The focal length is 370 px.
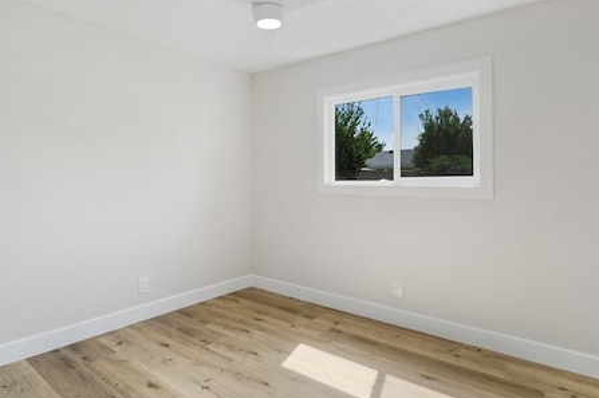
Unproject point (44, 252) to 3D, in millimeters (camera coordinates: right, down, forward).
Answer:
(-1789, 368, 2701)

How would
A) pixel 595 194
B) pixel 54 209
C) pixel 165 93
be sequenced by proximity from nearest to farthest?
pixel 595 194 → pixel 54 209 → pixel 165 93

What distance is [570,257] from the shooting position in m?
2.32

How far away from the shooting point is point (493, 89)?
2.53 metres

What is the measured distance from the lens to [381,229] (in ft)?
10.5

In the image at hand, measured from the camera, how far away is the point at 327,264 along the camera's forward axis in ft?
11.8

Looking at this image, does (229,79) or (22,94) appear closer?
(22,94)

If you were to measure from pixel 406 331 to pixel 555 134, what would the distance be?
5.90 ft

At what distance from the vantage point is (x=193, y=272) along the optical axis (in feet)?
12.1

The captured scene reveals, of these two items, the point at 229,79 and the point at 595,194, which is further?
the point at 229,79

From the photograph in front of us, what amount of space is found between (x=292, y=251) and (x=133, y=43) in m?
2.41

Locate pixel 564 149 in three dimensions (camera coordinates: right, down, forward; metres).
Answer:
(1.70, -0.32, 2.30)

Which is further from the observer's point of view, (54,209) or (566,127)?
(54,209)

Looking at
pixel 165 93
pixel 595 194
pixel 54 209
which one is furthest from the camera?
pixel 165 93

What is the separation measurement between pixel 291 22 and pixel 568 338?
285 centimetres

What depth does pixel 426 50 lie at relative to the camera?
9.30 feet

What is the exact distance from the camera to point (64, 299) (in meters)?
2.83

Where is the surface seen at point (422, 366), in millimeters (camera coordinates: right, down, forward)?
(803, 1077, 2452)

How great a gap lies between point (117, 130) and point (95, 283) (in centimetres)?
122

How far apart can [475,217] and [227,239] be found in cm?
245

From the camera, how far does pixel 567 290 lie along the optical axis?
7.68 feet

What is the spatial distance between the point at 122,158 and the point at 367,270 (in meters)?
2.28

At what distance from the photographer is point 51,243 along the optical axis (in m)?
2.73
